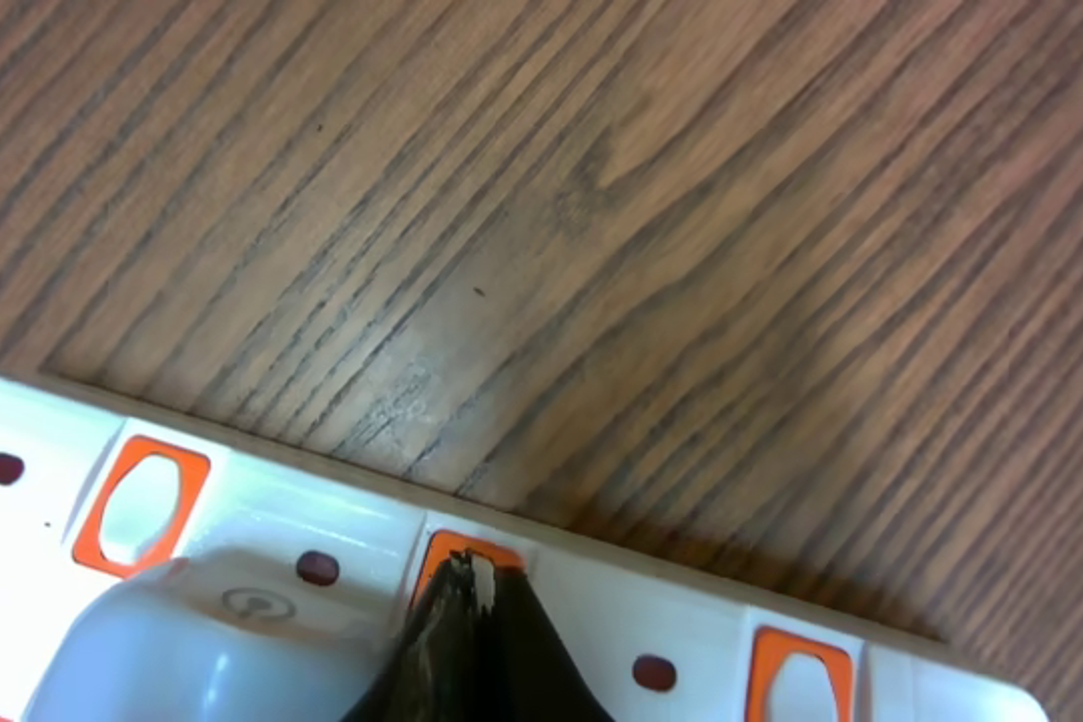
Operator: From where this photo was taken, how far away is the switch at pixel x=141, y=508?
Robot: 0.105 m.
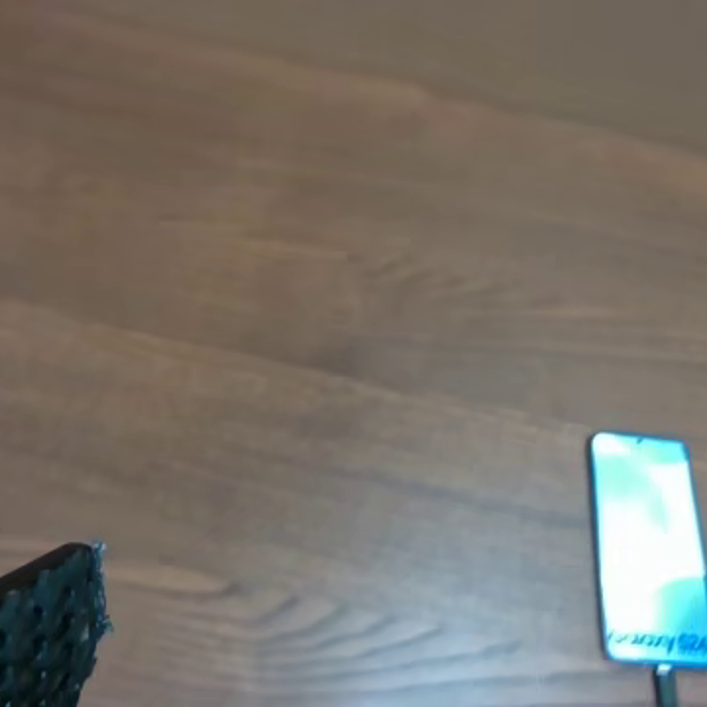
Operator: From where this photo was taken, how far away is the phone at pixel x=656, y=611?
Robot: 0.416 m.
